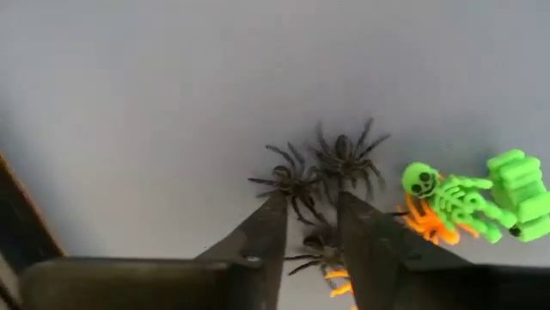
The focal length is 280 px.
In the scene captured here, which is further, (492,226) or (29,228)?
(29,228)

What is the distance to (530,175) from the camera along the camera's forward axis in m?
0.094

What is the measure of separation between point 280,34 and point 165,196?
0.252 ft

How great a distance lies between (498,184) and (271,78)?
0.293 feet

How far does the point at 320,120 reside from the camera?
10.2 centimetres

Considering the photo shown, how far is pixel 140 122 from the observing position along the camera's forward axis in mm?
107

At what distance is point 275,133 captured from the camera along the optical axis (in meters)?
0.104

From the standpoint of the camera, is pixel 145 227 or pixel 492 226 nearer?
pixel 492 226

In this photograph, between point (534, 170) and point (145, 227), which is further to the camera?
point (145, 227)

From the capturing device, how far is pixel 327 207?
0.104 meters

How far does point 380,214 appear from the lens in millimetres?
81

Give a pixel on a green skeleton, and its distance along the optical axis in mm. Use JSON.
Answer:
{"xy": [451, 200], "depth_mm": 96}

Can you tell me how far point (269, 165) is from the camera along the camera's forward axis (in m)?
0.107

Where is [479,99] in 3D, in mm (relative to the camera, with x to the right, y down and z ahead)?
(70, -20, 96)

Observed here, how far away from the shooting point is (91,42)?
3.99 inches

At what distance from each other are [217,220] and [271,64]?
0.065 metres

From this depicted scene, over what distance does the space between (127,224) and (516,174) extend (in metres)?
0.149

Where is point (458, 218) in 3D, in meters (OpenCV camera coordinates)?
(0.063, 0.021, 0.096)
